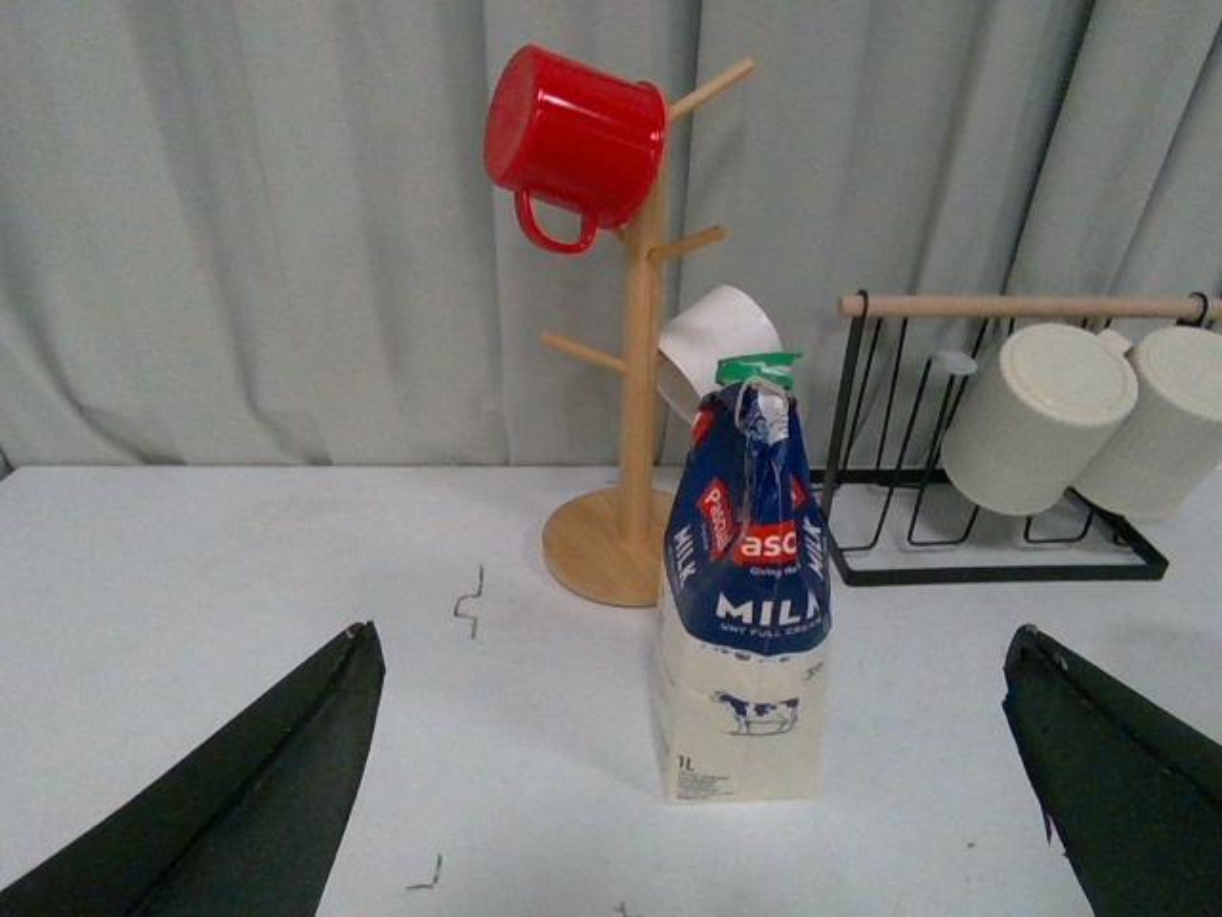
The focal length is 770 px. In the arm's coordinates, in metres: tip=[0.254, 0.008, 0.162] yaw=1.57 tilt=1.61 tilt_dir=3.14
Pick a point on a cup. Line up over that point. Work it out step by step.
Cup: pixel (575, 134)
Going straight down, the gripper lands: below the picture
Gap right in the picture ≈ -0.026 m
Gap up in the picture ≈ 0.310 m
Picture right, in the arm's axes = (cos(yaw), sin(yaw)) = (cos(1.57), sin(1.57)) = (0.001, 1.000)
Picture up, in the arm's axes = (-sin(yaw), cos(yaw)) = (-1.000, 0.001)
Move = gap right × picture right + gap up × picture up = -0.026 × (0.001, 1.000) + 0.310 × (-1.000, 0.001) = (-0.310, -0.026) m
Target = tip + move = (0.254, 0.008) + (-0.310, -0.026) = (-0.056, -0.018) m
Length of the move = √((-0.310)² + (-0.026)²) = 0.311 m
Lined up before moving (within 0.02 m)? 0.311 ≥ 0.02, so no
